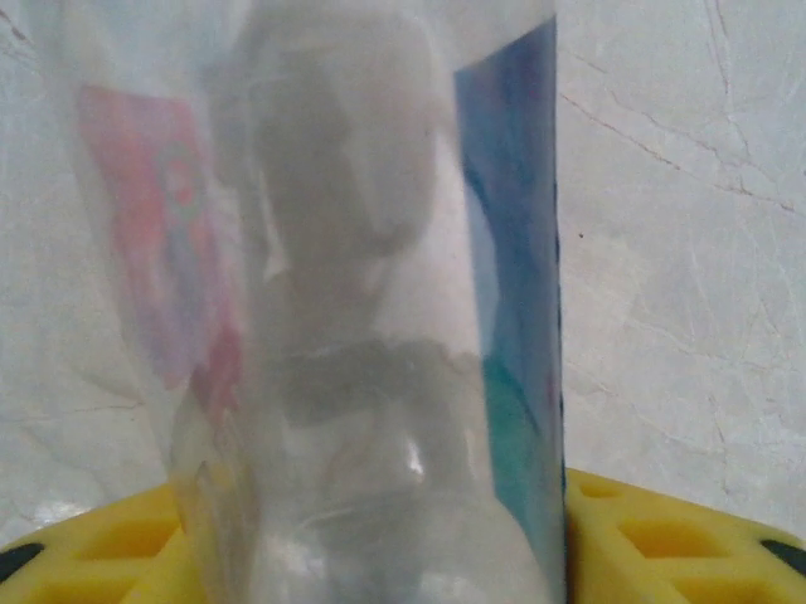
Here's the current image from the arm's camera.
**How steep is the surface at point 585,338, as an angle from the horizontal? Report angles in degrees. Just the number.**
0

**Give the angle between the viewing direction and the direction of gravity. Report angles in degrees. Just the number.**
19

